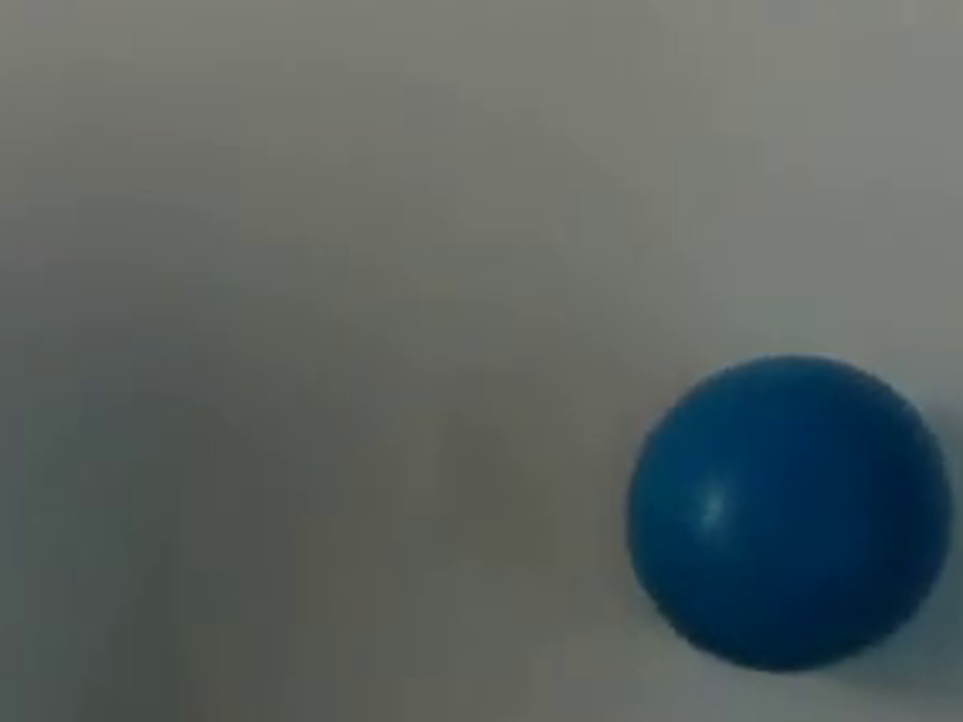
- The ball near x=784, y=513 width? Answer in a sentence.
- The true width of the ball near x=784, y=513 is 1.7 in.
- So how far away from us is the ball near x=784, y=513 in this picture? Answer in a sentence.
- The camera is separated from the ball near x=784, y=513 by 10.6 in.
